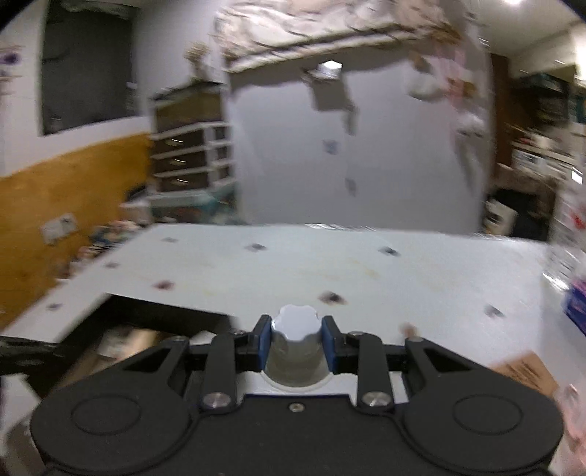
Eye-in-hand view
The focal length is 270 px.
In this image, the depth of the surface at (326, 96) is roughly 0.941 meters.
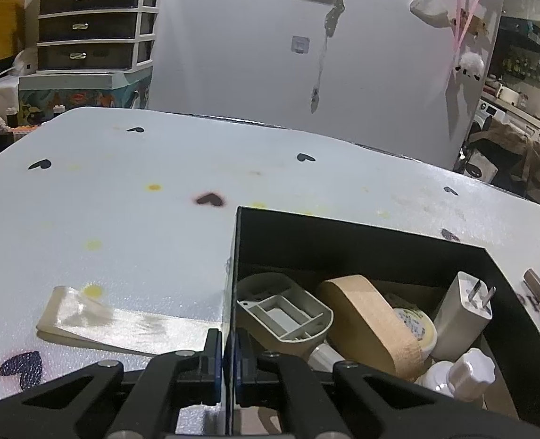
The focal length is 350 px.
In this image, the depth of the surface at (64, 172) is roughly 0.343 meters.
